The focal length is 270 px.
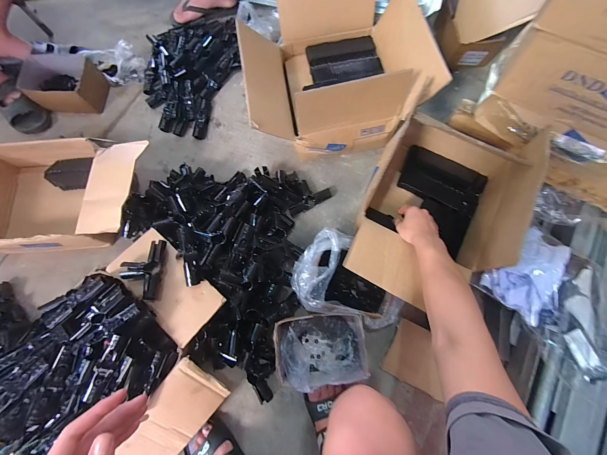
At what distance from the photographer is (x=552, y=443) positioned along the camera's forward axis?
0.827 ft

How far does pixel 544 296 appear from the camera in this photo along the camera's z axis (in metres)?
0.582

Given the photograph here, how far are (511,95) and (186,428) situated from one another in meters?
0.961

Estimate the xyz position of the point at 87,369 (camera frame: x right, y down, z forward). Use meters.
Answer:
(-0.397, 0.260, 0.486)

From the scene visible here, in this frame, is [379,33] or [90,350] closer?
[90,350]

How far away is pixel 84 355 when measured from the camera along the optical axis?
1.618 feet

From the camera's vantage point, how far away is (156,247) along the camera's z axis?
606mm

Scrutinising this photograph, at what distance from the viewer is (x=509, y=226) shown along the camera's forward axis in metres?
0.536

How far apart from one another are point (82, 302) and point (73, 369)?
0.131 m

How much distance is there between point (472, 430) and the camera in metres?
0.257

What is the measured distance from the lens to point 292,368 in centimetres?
59.3

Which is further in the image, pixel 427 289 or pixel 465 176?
pixel 465 176

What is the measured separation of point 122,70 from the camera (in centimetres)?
87.3

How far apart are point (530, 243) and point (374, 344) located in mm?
445

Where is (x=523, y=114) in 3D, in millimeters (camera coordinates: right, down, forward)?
(447, -229, 539)

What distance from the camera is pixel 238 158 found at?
0.822 metres

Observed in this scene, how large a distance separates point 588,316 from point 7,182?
5.034ft

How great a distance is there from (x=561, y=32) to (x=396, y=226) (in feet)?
1.323

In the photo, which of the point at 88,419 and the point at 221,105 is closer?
the point at 88,419

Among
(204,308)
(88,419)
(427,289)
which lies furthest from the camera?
(204,308)

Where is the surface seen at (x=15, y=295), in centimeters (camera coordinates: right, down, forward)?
(-79.3, 18.7, 72.9)

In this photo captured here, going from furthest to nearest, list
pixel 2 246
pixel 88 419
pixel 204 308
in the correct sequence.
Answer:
pixel 2 246 > pixel 204 308 > pixel 88 419

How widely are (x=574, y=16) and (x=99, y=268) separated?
3.199 ft
